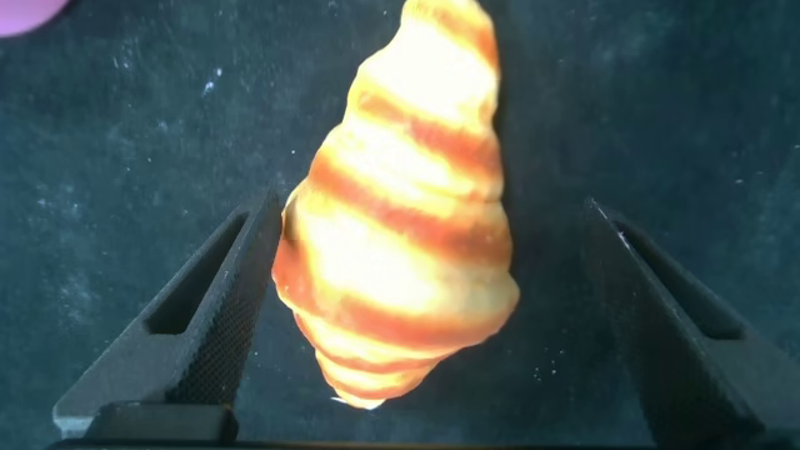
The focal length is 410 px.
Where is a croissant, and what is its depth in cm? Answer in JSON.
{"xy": [400, 213], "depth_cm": 11.1}
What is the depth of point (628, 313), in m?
0.099
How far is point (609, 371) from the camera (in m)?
0.178
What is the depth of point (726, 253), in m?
0.154
